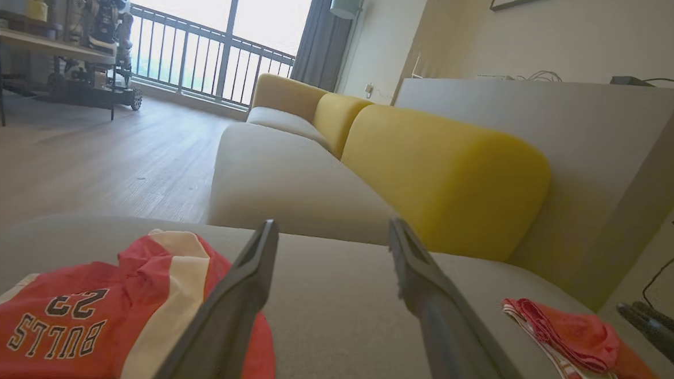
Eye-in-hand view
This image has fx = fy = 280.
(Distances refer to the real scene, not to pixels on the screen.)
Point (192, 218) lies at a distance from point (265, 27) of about 3.27 m.
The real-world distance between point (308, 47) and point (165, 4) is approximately 1.74 m.
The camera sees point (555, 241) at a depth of 0.80 m.
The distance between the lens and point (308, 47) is 3.58 m.
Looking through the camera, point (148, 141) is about 1.90 m away.
